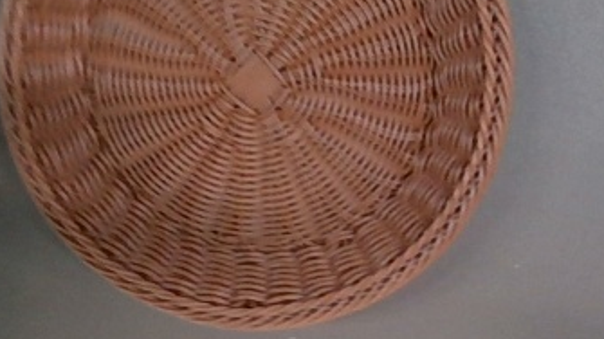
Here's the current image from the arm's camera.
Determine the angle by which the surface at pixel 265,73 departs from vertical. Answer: About 88°
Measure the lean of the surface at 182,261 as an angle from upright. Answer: About 32°
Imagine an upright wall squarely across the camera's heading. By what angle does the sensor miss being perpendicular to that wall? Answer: About 11°
